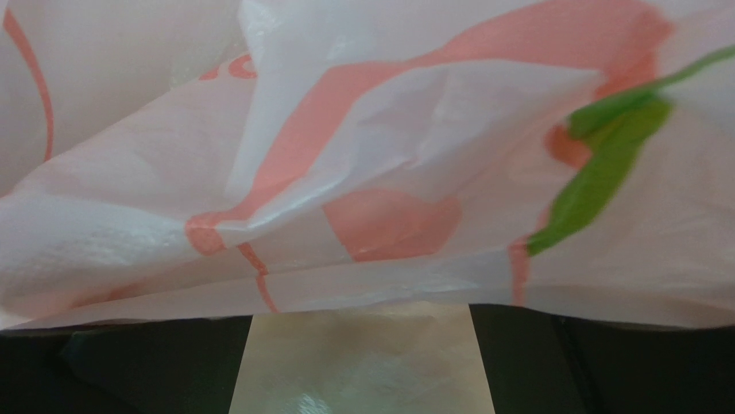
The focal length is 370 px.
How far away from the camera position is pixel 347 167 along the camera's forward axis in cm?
14.5

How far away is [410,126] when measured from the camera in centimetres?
15.2

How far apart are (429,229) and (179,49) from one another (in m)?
0.13

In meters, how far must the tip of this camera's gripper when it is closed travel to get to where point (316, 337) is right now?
0.07

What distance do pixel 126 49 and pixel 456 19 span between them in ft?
0.45

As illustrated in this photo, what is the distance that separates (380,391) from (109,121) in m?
0.17

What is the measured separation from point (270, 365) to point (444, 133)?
0.453 ft

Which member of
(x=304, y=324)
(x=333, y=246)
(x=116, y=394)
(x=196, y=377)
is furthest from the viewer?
(x=304, y=324)

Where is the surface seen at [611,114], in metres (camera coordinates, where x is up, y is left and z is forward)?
(0.039, -0.107, 0.157)

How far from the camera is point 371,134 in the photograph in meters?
0.15

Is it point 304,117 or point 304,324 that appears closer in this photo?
point 304,117

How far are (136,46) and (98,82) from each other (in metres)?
0.02

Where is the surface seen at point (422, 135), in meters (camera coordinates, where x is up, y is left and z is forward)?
(0.029, -0.025, 0.152)

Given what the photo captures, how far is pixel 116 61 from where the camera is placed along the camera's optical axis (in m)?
0.15

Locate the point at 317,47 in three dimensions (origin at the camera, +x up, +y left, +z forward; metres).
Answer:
(0.065, 0.018, 0.151)

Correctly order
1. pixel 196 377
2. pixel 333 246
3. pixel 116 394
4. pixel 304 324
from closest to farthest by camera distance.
pixel 116 394 < pixel 196 377 < pixel 333 246 < pixel 304 324

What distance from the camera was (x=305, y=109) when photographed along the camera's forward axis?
15.2 cm

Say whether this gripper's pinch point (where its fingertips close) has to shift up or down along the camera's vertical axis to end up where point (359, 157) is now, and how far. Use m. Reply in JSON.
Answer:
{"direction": "up", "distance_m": 0.036}

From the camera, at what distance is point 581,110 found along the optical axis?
15.8cm

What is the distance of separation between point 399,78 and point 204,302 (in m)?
0.11

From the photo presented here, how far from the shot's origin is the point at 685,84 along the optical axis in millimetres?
153

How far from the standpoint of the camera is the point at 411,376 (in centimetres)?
18.2

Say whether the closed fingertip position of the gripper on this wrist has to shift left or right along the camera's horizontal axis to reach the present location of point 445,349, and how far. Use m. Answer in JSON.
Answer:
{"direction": "right", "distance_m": 0.042}

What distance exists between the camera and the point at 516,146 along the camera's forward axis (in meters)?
0.16

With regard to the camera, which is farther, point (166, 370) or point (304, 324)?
point (304, 324)

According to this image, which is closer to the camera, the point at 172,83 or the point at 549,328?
the point at 549,328

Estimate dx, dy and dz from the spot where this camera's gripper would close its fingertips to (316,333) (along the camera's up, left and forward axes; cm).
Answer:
(-4.7, 2.3, 3.7)
